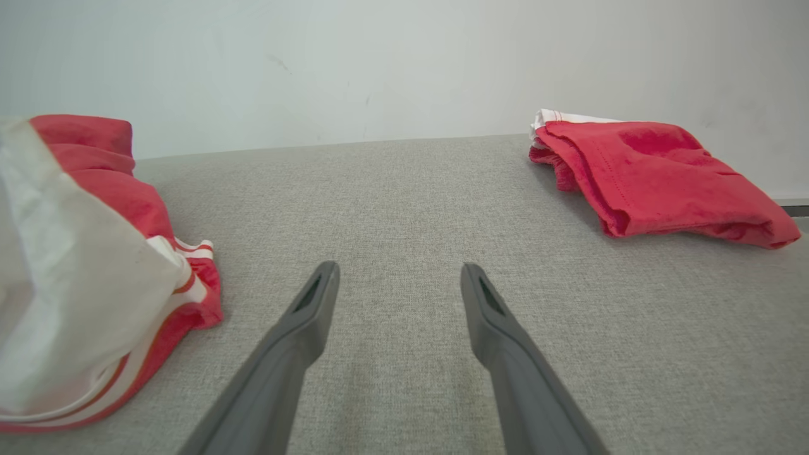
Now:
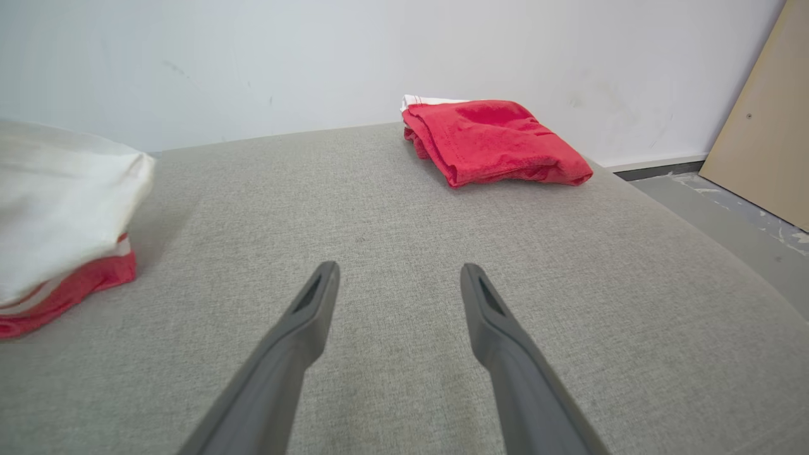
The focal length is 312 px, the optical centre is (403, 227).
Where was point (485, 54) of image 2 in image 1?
[608, 59]
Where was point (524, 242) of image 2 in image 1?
[727, 335]
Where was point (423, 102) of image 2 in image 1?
[564, 119]
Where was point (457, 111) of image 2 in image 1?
[620, 136]
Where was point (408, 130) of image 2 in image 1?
[541, 151]
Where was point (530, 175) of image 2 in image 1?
[718, 232]
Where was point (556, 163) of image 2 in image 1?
[765, 223]
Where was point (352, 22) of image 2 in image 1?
[461, 21]
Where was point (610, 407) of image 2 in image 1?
out of view
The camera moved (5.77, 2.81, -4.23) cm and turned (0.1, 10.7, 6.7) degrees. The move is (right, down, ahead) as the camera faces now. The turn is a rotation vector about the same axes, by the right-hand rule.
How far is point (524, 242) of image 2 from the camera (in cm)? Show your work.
Same point in image 1: (727, 335)
Lens distortion: too large to triangulate
Depth ~ 23.1 cm
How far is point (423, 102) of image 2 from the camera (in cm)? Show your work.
Same point in image 1: (564, 119)
Lens distortion: small
With the camera's turn undone = (564, 119) rotated by (-0.1, -10.7, -6.7) degrees = (484, 114)
Parallax in x = 484 - 423 = 61 px
Pixels from centre = 484 - 403 = 81 px
Depth = (focal length * move right - pixels from centre * move ahead) / parallax = (312 * 5.77 - 81 * (-4.23)) / 61 = (1800.24 - (-342.63)) / 61 = 2142.87 / 61 = 35.1 cm
